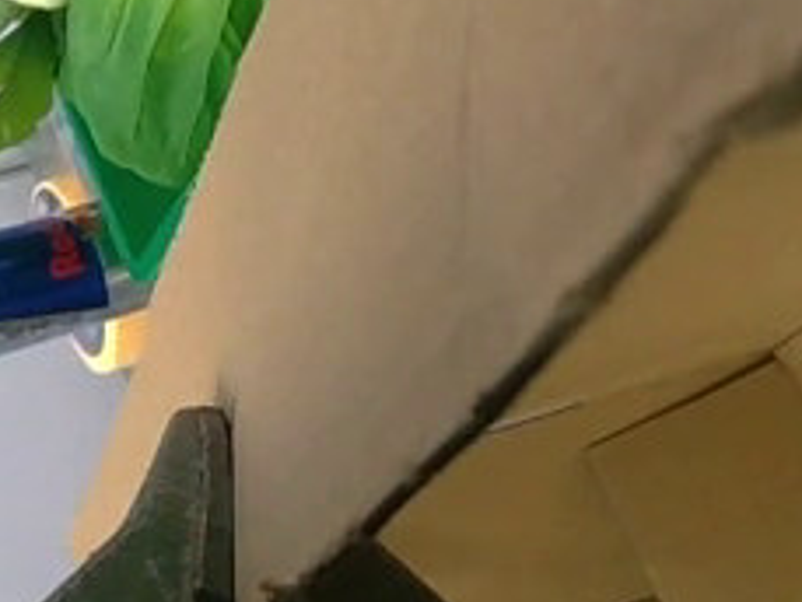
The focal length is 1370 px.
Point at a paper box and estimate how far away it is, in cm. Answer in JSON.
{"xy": [600, 61], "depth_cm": 7.0}
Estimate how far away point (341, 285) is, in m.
0.105
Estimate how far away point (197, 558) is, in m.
0.103
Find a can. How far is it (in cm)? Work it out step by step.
Position in the image: (8, 288)
Edge pixels: (11, 228), (46, 338)
Span in pixels = sqrt((46 - 11)^2 + (338 - 228)^2) = 115 px
Actual span: about 4.9 cm
Depth = focal length * actual span / span in pixels = 1370 * 4.9 / 115 = 58.4 cm
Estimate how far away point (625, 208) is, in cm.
6.4
